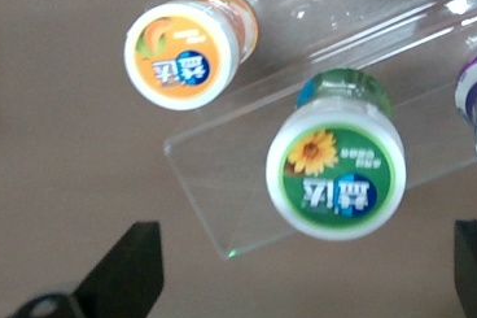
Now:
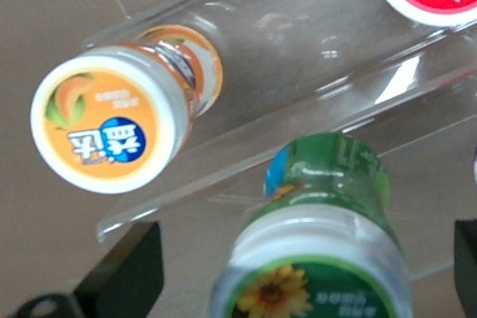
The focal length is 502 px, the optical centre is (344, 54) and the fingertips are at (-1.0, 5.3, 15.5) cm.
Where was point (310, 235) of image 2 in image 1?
[336, 112]
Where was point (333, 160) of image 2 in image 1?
[349, 79]
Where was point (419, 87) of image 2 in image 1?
[413, 35]
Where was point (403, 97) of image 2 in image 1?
[401, 44]
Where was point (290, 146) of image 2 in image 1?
[316, 77]
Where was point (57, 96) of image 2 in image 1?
[145, 34]
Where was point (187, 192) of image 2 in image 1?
[234, 116]
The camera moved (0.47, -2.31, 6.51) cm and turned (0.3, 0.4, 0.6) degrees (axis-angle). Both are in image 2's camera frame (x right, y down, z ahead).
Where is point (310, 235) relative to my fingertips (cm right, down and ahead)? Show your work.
Match in image 1: (336, 112)
Lens distortion: small
Without the rotation = (336, 112) rotated by (-0.3, -0.4, -0.6) degrees = (333, 115)
Parallax in y = 115 - 235 = -120 px
Pixels from centre = 115 - 54 = 61 px
Depth = (focal length · move down - pixels from centre · move ahead) / parallax = (502 · (-2.31) - 61 · 6.51) / (-120) = (-1159.62 - 397.11) / (-120) = -1556.73 / (-120) = 13.0 cm
Right of the camera = (x - centre x) · depth / focal length = (310 - 344) · 13.0 / 502 = -0.9 cm
Down from the camera = (y - centre y) · depth / focal length = (235 - 54) · 13.0 / 502 = 4.7 cm
From the fingertips = (right, down, depth) - fingertips = (-0.9, 4.7, 13.0) - (-1.0, 5.3, 15.5) = (0.1, -0.6, -2.5) cm
Between the fingers? yes
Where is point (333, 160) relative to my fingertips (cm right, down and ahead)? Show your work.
Match in image 1: (349, 79)
Lens distortion: small
Without the rotation = (349, 79) rotated by (-0.3, -0.4, -0.6) degrees = (346, 82)
Parallax in y = 82 - 160 = -78 px
Pixels from centre = 82 - 54 = 28 px
Depth = (focal length · move down - pixels from centre · move ahead) / parallax = (502 · (-2.31) - 28 · 6.51) / (-78) = (-1159.62 - 182.28) / (-78) = -1341.9 / (-78) = 17.2 cm
Right of the camera = (x - centre x) · depth / focal length = (333 - 344) · 17.2 / 502 = -0.4 cm
Down from the camera = (y - centre y) · depth / focal length = (160 - 54) · 17.2 / 502 = 3.6 cm
From the fingertips = (right, down, depth) - fingertips = (-0.4, 3.6, 17.2) - (-1.0, 5.3, 15.5) = (0.6, -1.7, 1.7) cm
Between the fingers? no
